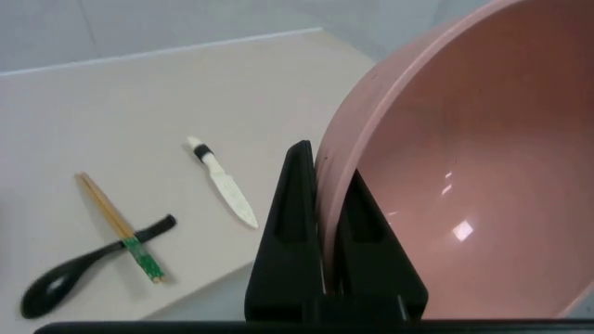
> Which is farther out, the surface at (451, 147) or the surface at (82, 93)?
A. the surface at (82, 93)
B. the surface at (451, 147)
A
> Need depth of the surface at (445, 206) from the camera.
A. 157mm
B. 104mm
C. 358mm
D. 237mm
A
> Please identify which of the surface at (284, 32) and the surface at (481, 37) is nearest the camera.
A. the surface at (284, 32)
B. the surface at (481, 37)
B
